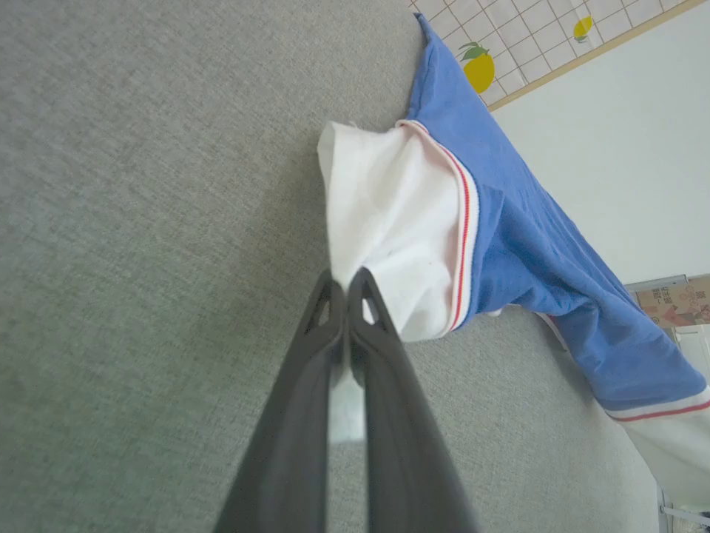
Operator: Tell me the distance from the viewpoint to point x=560, y=85. In inches, please. Just the number.
Robot: 37.8
Operator: Tell me the distance from the viewpoint to point x=106, y=85. In inches, please. Just the number.
Robot: 4.3
Operator: Tell me the distance from the viewpoint to point x=140, y=19. In inches, please. Just the number.
Robot: 4.8
Operator: Tell me the distance from the viewpoint to point x=231, y=320. In inches, please. Just the number.
Robot: 5.0
Operator: Tell me the distance from the viewpoint to point x=685, y=394. In inches, please. Just the number.
Robot: 11.6
Operator: Tell me the distance from the viewpoint to point x=460, y=345. In inches, please. Just the number.
Robot: 8.4
